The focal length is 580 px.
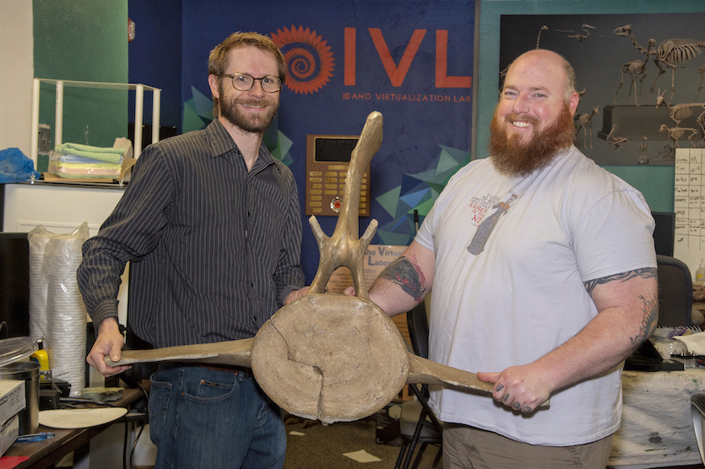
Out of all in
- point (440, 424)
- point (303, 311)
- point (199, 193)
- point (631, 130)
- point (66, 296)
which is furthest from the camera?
point (631, 130)

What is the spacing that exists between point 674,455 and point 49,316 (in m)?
2.41

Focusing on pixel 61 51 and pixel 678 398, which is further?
pixel 61 51

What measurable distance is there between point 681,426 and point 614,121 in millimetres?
2204

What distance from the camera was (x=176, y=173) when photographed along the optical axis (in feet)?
4.96

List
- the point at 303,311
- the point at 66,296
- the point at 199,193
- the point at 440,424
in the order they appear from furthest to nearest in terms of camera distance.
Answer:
the point at 440,424 > the point at 66,296 > the point at 199,193 > the point at 303,311

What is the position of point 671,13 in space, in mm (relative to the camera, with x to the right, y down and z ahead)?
(2092, -1447, 3787)

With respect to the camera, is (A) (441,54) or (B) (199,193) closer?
(B) (199,193)

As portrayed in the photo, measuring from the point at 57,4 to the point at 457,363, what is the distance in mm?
2491

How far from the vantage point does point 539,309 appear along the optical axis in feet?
4.39

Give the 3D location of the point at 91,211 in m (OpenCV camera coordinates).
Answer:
(-1.05, -0.09, 2.32)

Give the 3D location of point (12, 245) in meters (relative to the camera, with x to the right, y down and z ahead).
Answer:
(-1.21, 0.04, 2.05)

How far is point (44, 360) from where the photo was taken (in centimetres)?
190

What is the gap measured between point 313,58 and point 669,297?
2.68 m

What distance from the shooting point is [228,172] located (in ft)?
5.28

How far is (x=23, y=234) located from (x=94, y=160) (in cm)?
43

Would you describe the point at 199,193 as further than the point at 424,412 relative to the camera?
No

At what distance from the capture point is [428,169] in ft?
13.3

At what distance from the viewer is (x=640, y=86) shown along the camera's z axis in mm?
3820

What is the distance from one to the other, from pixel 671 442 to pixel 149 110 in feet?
8.80

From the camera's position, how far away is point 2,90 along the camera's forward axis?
7.78 ft

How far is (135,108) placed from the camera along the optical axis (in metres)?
2.65

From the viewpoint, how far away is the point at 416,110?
401cm
